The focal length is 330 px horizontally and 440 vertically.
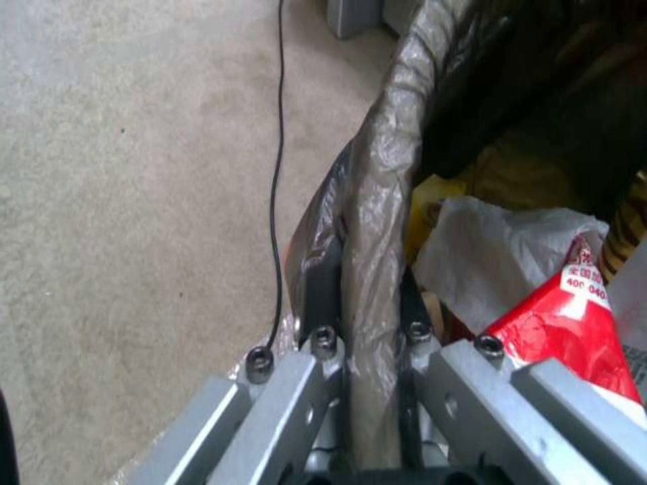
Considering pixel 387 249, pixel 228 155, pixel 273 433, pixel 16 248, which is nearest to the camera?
pixel 273 433

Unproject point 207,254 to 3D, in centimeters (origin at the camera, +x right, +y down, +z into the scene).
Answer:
(-15.9, 1.0, 46.2)

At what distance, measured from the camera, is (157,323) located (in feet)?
1.344

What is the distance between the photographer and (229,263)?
466mm

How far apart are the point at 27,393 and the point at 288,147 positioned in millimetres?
432

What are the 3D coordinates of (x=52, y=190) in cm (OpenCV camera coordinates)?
(-36.5, -5.5, 44.5)

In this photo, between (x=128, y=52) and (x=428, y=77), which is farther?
(x=128, y=52)

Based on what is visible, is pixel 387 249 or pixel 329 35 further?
pixel 329 35

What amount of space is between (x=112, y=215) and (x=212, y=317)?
18.0 centimetres

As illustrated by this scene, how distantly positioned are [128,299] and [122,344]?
44 millimetres

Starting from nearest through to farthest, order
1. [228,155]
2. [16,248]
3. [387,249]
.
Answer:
[387,249]
[16,248]
[228,155]

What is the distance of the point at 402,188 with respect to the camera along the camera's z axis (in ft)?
0.386

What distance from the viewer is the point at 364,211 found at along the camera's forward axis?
0.115 metres

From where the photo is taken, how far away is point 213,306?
0.435 metres

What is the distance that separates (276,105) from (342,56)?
8.19 inches

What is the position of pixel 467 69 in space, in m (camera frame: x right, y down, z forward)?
(0.077, -0.069, 0.172)

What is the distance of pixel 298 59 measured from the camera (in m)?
0.696

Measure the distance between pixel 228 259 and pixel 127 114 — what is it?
0.839 feet

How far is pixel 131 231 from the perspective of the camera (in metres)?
0.448

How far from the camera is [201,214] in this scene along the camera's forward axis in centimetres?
48.4

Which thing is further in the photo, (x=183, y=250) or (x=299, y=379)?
(x=183, y=250)

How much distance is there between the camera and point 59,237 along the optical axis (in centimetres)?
42.2

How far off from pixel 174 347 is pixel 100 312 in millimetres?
94
